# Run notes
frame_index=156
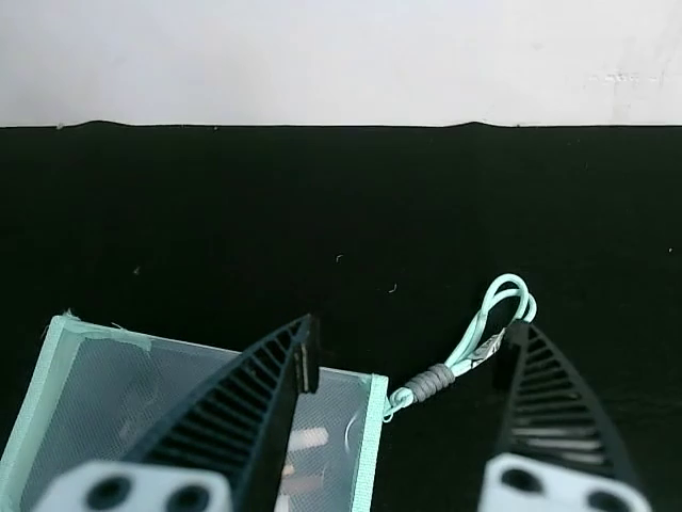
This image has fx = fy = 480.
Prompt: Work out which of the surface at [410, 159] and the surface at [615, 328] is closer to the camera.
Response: The surface at [615, 328]

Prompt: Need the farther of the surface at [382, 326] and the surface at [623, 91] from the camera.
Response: The surface at [623, 91]

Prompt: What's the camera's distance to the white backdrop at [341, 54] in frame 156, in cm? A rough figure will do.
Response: 45 cm

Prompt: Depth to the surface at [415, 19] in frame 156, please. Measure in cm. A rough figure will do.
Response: 42 cm

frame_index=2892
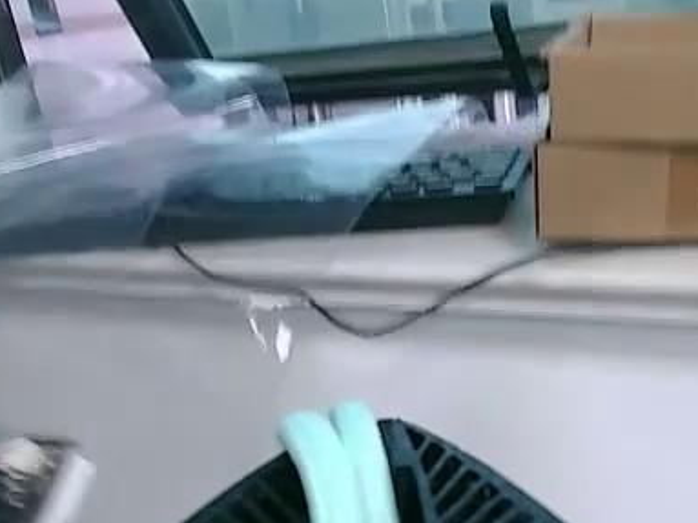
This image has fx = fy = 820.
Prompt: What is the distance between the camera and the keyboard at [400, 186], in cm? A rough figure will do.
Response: 46 cm

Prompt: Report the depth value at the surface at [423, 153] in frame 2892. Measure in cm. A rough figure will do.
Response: 51 cm

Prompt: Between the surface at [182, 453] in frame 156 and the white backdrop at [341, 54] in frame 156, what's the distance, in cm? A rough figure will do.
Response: 42 cm

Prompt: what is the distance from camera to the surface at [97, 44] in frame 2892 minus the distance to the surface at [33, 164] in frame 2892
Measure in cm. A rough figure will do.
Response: 29 cm

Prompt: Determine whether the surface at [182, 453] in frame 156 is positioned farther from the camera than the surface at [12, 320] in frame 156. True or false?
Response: False

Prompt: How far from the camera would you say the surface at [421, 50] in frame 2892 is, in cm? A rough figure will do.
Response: 80 cm

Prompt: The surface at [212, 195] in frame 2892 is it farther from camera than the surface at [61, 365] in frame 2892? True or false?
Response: False

